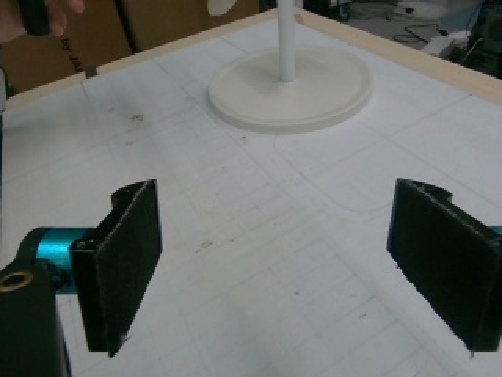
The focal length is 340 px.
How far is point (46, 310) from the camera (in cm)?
5.4
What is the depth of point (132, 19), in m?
1.81
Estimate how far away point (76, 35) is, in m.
1.78
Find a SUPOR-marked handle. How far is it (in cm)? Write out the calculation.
Location: (40, 14)
Edge pixels: (22, 19), (47, 15)
Apparent span = sqrt((47 - 22)^2 + (19 - 15)^2) = 25 px
Real span: about 2.0 cm
Distance from the camera = focal length * real span / apparent span = 340 * 2.0 / 25 = 27.2 cm
